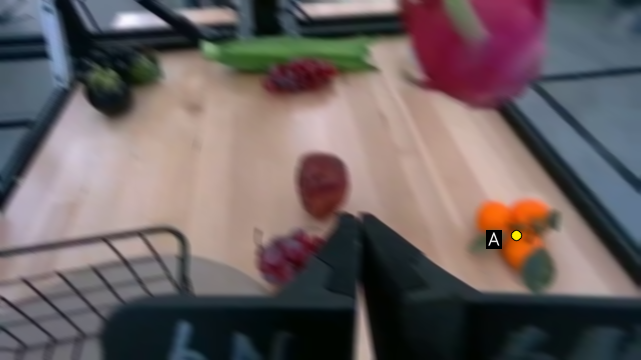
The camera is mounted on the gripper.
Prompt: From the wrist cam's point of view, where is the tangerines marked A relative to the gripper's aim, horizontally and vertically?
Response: 205 mm right, 126 mm down

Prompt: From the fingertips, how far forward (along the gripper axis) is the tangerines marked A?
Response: roughly 209 mm

